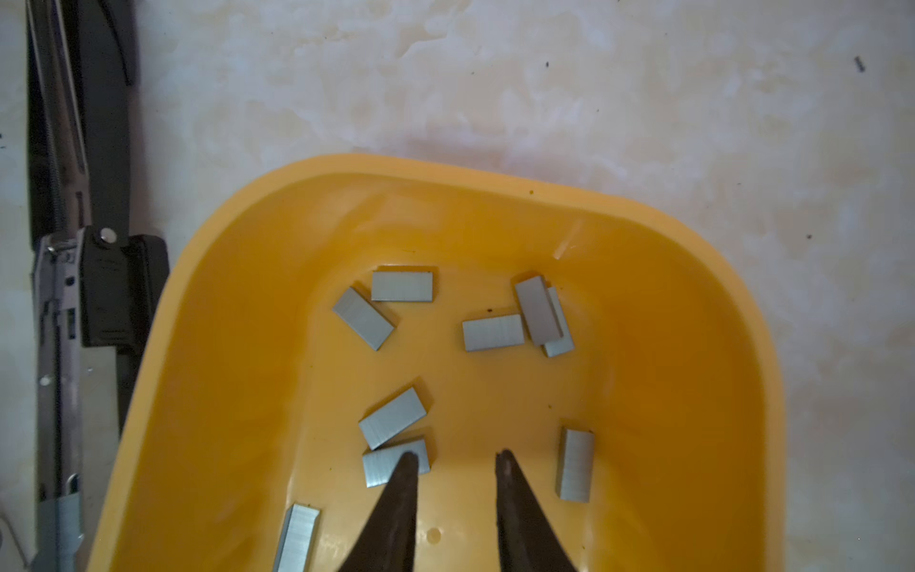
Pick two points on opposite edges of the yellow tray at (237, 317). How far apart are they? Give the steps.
True span ~ 16.3 cm
Edges: (143, 363), (775, 363)
Apparent span = 775 - 143 = 632 px
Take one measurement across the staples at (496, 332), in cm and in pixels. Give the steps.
True span ~ 2.6 cm
Edges: (464, 337), (523, 328)
Apparent span = sqrt((523 - 464)**2 + (337 - 328)**2) = 60 px
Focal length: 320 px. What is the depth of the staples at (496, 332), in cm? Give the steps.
Depth = focal length * true span / apparent span = 320 * 2.6 / 60 = 13.9 cm
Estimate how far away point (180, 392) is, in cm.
8.8
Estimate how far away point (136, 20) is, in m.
0.165
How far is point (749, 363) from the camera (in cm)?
8.6
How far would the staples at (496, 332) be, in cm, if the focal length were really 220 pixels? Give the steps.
Depth = focal length * true span / apparent span = 220 * 2.6 / 60 = 9.5 cm
